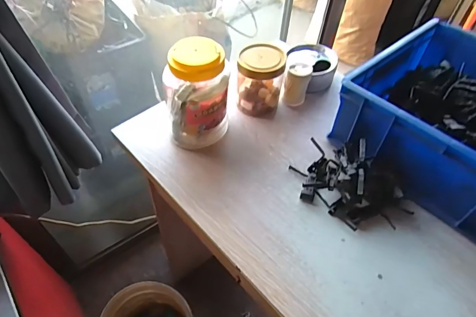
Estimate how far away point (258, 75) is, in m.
0.599
